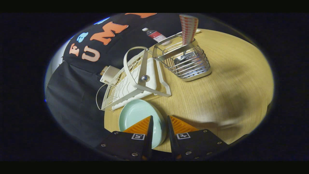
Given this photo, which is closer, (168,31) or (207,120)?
(207,120)

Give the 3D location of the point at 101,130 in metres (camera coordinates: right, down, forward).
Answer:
(-0.728, 0.609, 0.720)

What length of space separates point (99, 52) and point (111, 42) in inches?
7.86

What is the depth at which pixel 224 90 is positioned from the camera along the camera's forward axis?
0.13m

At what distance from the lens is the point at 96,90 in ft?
2.90

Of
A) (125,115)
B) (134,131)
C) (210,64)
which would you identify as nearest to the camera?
(134,131)

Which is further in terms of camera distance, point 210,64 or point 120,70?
point 120,70

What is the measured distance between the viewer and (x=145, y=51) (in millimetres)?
269

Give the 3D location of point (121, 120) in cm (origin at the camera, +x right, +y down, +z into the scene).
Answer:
(-14.0, 14.0, 27.0)

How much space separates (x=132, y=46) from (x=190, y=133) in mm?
757

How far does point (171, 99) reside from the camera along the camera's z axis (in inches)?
8.68

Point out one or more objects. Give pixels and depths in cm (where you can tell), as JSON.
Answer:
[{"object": "spoon", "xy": [188, 28]}, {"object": "wooden table", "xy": [229, 84]}, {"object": "wire basket", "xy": [193, 66]}, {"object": "white dish rack", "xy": [135, 79]}, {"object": "pale green plate", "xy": [137, 115], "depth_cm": 25.0}, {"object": "small white box", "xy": [110, 73], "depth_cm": 57.5}]

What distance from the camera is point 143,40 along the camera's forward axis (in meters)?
0.53

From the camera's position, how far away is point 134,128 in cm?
10.1

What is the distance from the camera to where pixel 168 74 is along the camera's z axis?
0.26m

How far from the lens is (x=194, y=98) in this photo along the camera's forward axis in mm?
177

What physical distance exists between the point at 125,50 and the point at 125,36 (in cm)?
16.5

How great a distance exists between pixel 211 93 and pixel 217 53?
0.15 metres
